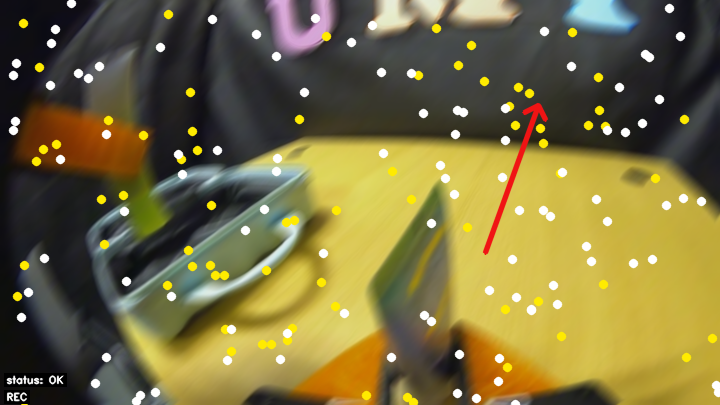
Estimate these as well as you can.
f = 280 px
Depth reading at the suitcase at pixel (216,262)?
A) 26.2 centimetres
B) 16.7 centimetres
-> A)
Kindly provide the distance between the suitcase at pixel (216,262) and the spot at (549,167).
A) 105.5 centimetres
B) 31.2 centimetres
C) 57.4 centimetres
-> C)
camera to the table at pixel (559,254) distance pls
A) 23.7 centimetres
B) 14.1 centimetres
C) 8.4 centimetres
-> A)
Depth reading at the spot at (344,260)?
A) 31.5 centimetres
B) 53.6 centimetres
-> A)
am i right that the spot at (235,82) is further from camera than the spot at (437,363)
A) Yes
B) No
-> A)
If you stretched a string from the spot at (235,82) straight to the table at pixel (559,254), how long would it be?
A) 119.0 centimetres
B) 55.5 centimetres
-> A)
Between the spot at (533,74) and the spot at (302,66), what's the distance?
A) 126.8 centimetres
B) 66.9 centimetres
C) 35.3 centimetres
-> B)
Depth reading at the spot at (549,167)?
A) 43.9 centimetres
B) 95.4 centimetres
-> A)
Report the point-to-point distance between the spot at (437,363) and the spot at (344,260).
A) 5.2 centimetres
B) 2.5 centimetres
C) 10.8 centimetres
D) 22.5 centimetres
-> D)
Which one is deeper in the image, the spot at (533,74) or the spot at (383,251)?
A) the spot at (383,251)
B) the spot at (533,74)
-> B)
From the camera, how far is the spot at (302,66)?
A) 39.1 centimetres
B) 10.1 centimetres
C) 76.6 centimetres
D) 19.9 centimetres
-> C)
